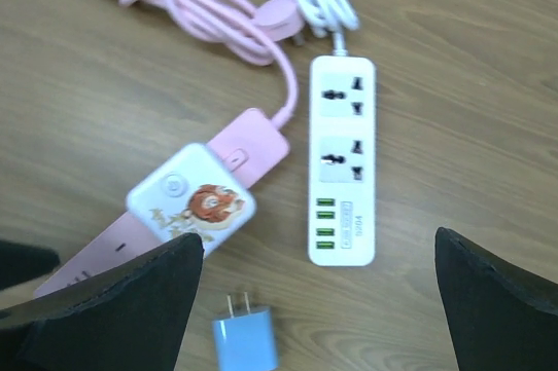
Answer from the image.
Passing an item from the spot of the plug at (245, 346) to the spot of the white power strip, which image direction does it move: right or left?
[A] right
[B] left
A

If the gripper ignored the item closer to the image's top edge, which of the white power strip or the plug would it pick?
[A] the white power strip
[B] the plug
B

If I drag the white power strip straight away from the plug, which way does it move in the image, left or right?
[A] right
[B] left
A

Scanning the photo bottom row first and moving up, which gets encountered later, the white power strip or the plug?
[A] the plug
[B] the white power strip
B

